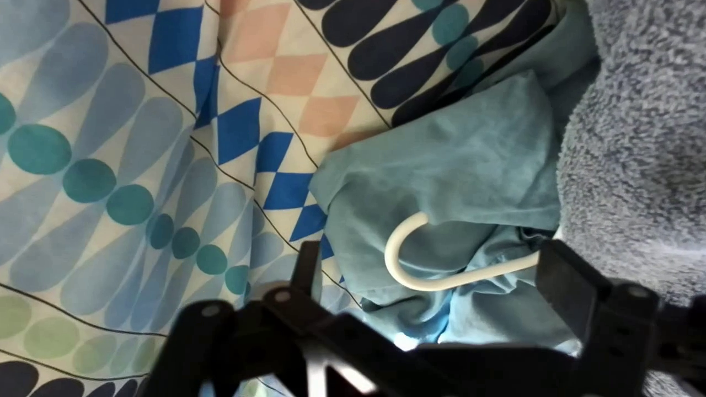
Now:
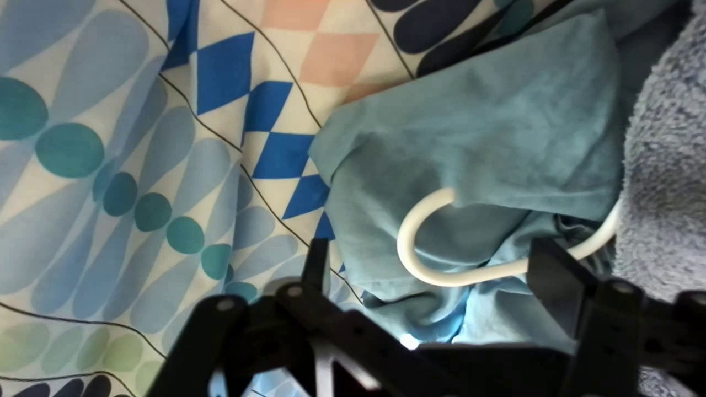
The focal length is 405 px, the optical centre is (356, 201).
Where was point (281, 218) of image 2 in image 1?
[288, 241]
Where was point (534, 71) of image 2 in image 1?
[482, 119]
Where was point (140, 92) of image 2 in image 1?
[177, 154]
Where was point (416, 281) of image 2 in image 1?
[404, 287]
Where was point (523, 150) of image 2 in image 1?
[482, 178]
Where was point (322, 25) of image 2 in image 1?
[314, 91]
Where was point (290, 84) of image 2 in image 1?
[291, 134]
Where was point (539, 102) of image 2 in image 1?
[489, 142]
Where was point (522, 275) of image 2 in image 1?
[495, 279]
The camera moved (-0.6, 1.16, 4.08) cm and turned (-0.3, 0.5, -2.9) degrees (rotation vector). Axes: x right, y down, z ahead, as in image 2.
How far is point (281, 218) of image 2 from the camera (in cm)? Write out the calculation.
Match in image 1: (288, 241)
Lens distortion: small
With the camera's turn undone = (288, 241) rotated by (0.3, -0.5, 2.9) degrees = (283, 235)
Parallax in y = 235 - 218 = 17 px
Pixels from centre = 235 - 201 = 34 px
Depth = (focal length * move down - pixels from centre * move ahead) / parallax = (405 * 1.16 - 34 * 4.08) / 17 = (469.8 - 138.72) / 17 = 331.08 / 17 = 19.5 cm
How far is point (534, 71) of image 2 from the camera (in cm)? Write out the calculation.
Match in image 1: (482, 119)
Lens distortion: small
With the camera's turn undone = (482, 119) rotated by (0.3, -0.5, 2.9) degrees = (482, 123)
Parallax in x = 482 - 534 = -52 px
Pixels from centre = 482 - 356 = 126 px
Depth = (focal length * move right - pixels from centre * move ahead) / parallax = (405 * (-0.6) - 126 * 4.08) / (-52) = (-243 - 514.08) / (-52) = -757.08 / (-52) = 14.6 cm
